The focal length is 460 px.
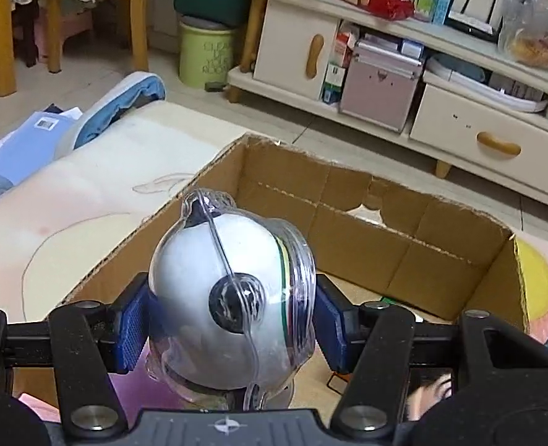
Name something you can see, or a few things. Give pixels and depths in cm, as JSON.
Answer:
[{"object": "silver-white round robot toy", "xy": [230, 306], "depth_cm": 11.8}, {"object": "open cardboard box", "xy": [381, 213], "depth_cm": 31.0}]

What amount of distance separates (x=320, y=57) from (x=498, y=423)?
133.9cm

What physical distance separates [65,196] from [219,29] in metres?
1.20

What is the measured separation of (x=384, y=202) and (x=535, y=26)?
109.4cm

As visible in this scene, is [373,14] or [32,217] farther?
[373,14]

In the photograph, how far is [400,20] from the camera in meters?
1.17

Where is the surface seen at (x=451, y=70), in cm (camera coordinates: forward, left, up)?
(119.2, -51.0, 41.7)

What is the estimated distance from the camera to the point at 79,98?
54.12 inches

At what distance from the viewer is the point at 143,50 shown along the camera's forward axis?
1.40 metres

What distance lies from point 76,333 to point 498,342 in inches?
3.42

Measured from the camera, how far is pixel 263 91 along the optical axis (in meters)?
1.41

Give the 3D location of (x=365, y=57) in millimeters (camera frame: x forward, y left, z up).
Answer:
(1209, -260, 451)

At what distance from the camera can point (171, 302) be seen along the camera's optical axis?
0.12 metres

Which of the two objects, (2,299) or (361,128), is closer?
(2,299)

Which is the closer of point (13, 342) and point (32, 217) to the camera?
point (13, 342)

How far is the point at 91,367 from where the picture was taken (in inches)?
2.98

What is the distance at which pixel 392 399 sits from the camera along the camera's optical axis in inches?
2.66

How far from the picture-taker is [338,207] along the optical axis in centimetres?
31.7
